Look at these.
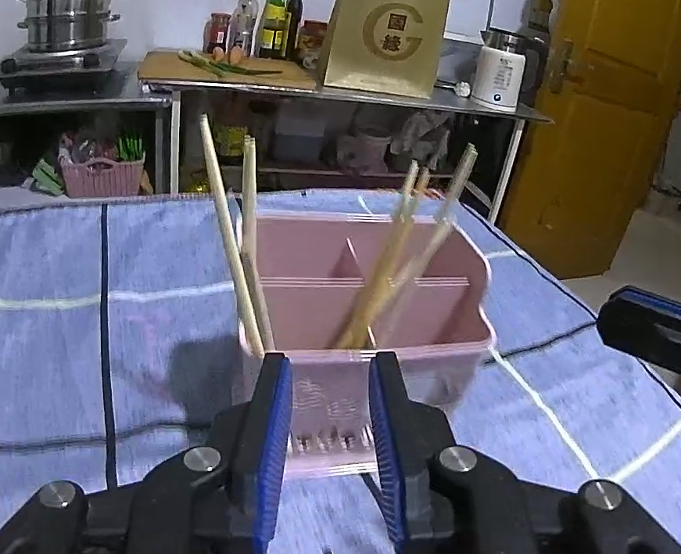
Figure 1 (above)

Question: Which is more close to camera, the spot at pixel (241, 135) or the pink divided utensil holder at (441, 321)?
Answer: pink divided utensil holder at (441, 321)

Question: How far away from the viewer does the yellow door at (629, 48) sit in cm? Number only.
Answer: 139.0

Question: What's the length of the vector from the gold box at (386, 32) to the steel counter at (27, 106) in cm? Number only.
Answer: 89.5

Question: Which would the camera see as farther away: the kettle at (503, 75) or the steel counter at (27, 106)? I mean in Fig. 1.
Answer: kettle

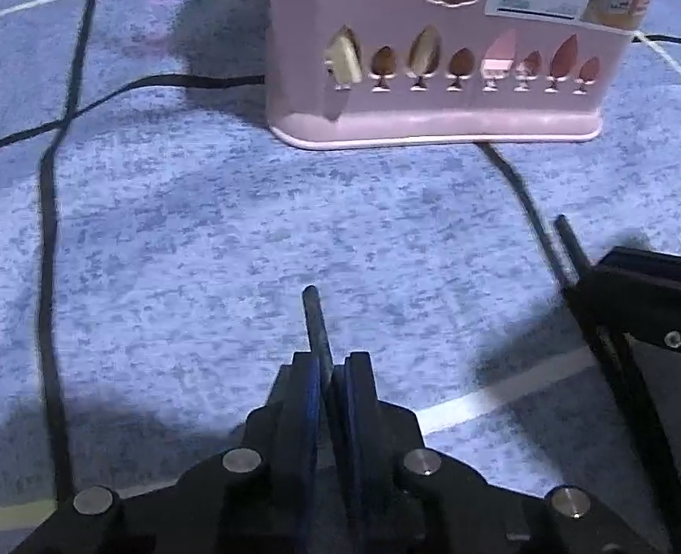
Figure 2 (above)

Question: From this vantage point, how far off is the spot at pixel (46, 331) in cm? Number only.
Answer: 12.7

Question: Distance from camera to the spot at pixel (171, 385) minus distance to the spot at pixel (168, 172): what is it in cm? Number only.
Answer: -3.4

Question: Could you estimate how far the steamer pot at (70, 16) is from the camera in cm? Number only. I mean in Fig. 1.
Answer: 93.8

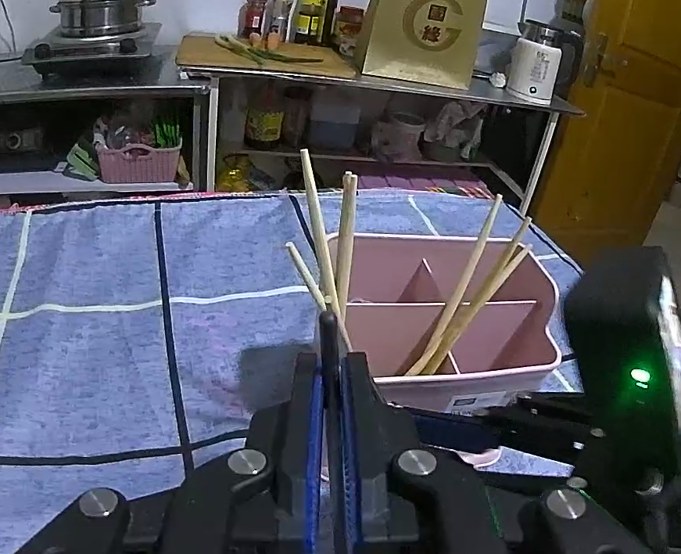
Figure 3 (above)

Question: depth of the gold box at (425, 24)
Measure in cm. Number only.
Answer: 106.7

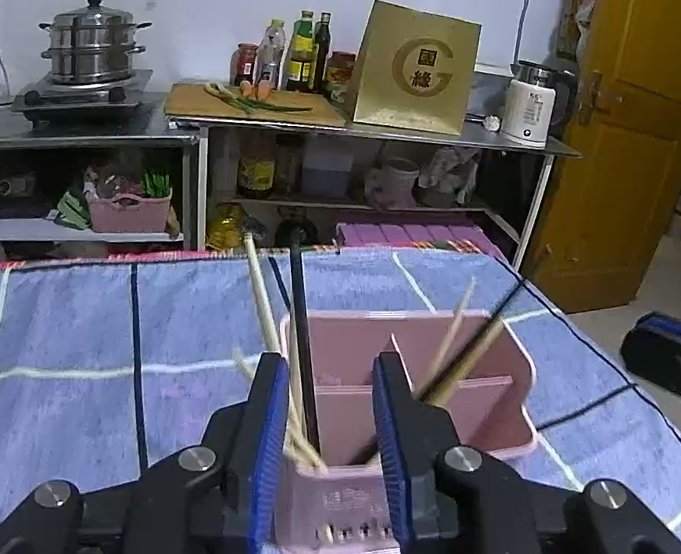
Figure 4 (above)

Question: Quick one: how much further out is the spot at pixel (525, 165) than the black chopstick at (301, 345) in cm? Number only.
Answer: 124.4

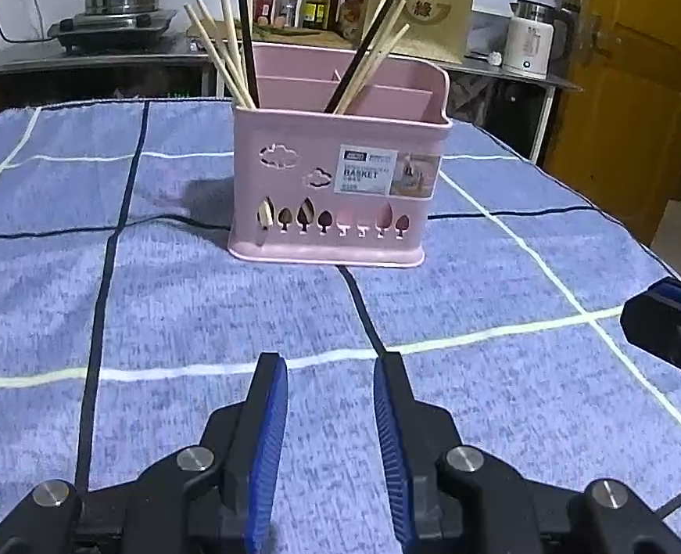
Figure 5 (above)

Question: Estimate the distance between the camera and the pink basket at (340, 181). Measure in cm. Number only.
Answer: 31.6

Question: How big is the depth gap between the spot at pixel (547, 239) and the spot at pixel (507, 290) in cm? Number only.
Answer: 7.4

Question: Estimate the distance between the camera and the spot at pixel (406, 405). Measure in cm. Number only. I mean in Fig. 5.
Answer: 9.9

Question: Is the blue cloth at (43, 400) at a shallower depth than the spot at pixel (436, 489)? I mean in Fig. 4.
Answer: No

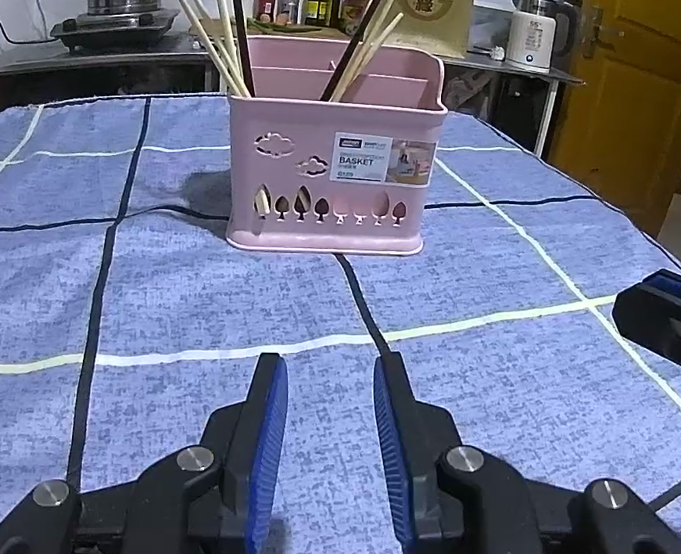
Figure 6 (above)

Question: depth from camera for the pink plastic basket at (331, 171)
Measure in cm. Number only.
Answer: 31.8

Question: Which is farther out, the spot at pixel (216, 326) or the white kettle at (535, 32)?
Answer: white kettle at (535, 32)

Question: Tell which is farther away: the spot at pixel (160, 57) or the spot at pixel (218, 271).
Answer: spot at pixel (160, 57)

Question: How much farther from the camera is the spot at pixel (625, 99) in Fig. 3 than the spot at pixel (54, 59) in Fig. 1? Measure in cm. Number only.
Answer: 50.5

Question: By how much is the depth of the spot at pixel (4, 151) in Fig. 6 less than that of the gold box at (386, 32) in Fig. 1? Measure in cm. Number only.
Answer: 65.2

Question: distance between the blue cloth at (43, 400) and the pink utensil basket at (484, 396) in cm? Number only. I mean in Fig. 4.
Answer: 34.8

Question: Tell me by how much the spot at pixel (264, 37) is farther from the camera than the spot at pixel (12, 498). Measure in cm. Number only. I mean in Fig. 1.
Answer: 115.9

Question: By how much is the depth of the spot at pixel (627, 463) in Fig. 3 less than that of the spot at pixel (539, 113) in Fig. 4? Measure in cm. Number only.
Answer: 111.3

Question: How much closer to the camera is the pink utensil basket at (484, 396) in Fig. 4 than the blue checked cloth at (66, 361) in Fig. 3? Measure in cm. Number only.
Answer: 5.5

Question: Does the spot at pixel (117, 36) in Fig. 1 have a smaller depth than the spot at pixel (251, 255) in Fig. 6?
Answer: No

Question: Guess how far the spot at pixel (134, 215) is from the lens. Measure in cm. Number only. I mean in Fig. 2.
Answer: 14.9

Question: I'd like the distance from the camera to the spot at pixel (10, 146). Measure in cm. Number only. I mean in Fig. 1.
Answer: 104.2

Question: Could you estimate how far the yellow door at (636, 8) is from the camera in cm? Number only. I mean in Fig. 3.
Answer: 120.8

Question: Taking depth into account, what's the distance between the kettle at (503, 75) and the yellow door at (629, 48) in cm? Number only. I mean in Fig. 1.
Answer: 66.5

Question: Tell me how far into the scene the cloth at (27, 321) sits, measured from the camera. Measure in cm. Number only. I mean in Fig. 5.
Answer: 24.5

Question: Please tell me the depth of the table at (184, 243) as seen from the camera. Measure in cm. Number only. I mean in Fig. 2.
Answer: 14.5

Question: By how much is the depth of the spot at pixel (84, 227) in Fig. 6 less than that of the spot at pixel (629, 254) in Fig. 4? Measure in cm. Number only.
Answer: 149.8

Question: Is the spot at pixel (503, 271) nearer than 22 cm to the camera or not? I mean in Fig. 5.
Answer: No

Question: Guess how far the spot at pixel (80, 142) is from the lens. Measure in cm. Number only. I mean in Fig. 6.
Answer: 47.2

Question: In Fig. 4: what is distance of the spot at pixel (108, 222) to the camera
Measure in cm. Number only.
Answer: 110.9

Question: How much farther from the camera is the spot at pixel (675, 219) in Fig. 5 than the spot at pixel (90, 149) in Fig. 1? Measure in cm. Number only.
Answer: 144.9

